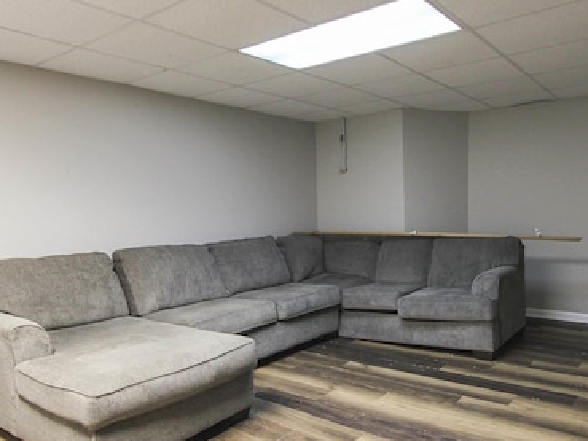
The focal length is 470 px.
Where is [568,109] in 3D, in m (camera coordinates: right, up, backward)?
(2.72, 1.09, -4.63)

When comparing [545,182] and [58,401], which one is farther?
[545,182]

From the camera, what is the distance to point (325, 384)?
314 centimetres

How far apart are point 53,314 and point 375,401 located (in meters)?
2.06

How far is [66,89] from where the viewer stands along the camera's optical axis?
3597mm

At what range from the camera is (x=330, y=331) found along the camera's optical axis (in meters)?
4.20

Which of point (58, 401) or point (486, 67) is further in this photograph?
point (486, 67)

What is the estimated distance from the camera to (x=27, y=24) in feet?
8.71

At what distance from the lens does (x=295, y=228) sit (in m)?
5.40

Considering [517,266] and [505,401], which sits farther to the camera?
[517,266]

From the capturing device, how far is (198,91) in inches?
162

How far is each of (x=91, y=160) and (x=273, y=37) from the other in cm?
172

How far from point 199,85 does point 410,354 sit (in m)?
2.72

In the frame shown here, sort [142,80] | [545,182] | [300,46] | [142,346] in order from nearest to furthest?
[142,346], [300,46], [142,80], [545,182]

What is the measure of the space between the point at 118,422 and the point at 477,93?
12.7 feet

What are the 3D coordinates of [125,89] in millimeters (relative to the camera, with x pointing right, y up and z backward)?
(-1312, 1009, -3936)

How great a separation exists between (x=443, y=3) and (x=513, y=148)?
10.0 feet

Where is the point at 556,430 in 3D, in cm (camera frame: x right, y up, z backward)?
(137, -110, -230)

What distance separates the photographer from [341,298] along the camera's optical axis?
420 centimetres

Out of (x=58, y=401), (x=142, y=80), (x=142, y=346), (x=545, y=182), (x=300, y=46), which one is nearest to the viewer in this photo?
(x=58, y=401)

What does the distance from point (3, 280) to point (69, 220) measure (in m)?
0.74

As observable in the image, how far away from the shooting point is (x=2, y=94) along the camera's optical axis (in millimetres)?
3291

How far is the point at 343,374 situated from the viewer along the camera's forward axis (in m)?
3.31
